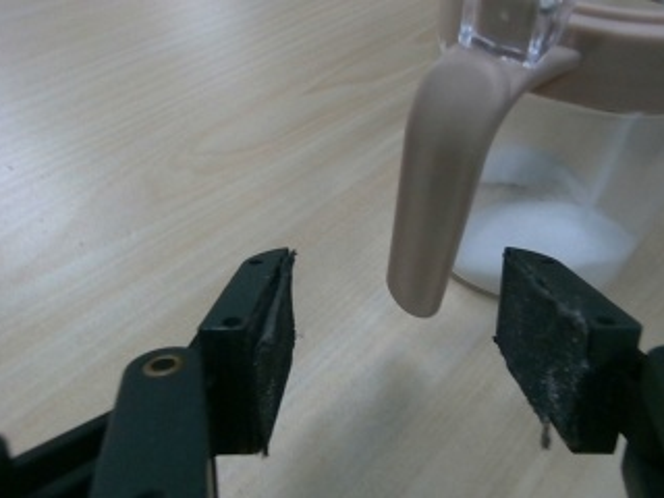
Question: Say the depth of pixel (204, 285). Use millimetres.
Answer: 164

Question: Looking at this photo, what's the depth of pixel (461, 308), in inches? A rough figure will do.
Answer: 6

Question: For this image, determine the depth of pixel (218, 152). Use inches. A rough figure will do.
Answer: 8

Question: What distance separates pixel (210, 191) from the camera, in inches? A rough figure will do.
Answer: 8

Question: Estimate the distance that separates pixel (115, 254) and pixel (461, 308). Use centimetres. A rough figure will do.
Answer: 13

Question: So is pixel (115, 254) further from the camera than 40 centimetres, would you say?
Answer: no

